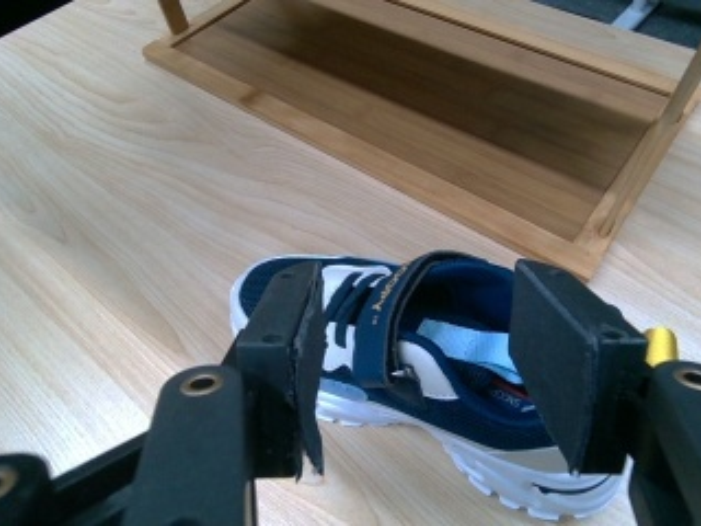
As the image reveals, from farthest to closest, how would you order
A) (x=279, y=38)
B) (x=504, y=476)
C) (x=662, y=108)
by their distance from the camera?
(x=279, y=38) > (x=662, y=108) > (x=504, y=476)

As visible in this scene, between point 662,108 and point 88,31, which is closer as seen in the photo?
point 662,108

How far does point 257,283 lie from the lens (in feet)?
0.877

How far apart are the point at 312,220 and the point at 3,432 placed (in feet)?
0.743

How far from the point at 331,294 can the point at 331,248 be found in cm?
9.0

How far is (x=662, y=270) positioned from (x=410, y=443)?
19.8 centimetres

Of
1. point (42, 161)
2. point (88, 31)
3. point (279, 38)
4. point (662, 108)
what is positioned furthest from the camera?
point (88, 31)

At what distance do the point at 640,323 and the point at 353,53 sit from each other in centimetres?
34.2

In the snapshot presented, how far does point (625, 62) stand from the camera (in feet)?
1.357

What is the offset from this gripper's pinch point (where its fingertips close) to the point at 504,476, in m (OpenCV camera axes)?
(0.057, 0.093, 0.107)

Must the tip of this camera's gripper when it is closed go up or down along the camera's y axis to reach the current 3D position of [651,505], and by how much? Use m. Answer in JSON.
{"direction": "down", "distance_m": 0.027}

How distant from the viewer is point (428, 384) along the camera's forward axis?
0.188 m

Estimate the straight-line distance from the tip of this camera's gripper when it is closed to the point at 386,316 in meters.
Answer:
0.081

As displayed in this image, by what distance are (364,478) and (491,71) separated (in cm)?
35.3

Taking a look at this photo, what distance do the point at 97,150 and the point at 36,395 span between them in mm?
218

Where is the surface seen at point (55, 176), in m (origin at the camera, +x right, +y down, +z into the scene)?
(-0.244, -0.072, 0.408)

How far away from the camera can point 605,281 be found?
0.973 feet

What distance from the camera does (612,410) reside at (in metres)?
0.072

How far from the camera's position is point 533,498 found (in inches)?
8.60

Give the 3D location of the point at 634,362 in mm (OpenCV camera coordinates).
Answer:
(43, 15, 69)

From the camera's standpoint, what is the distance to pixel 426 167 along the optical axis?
0.363 meters

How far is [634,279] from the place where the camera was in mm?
295

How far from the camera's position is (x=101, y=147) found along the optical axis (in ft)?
1.385

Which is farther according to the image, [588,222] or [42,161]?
[42,161]

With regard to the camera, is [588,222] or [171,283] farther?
[171,283]

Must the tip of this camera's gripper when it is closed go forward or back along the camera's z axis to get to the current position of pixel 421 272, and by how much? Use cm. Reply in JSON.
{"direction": "forward", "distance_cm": 9.4}

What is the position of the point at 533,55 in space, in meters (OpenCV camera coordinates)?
(0.168, -0.190, 0.425)
